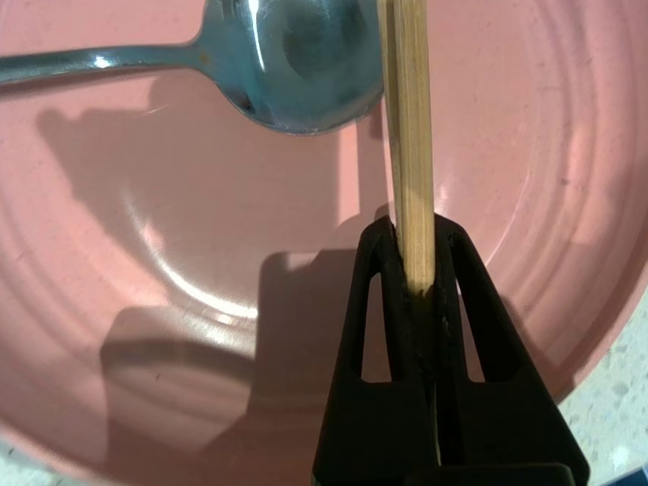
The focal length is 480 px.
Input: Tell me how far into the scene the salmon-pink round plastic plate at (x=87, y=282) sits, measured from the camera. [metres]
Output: 0.133 metres
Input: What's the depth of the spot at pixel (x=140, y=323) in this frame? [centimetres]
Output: 13.4 centimetres
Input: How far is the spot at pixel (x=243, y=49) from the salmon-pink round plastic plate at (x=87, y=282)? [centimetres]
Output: 7.3 centimetres
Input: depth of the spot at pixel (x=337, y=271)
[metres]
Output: 0.136 metres
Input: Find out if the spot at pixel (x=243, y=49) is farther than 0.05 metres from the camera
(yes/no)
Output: yes
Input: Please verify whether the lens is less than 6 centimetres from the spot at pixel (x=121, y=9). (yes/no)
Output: no
